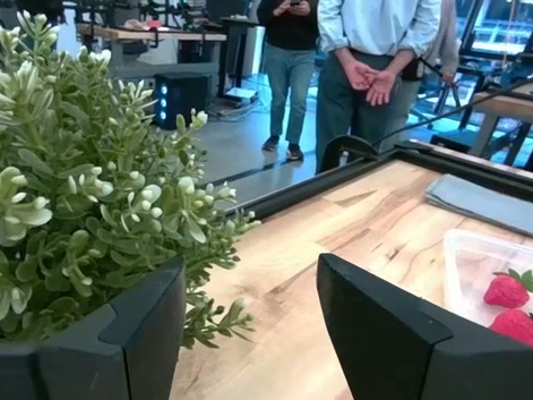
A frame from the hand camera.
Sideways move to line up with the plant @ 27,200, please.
5.7 centimetres to the left.

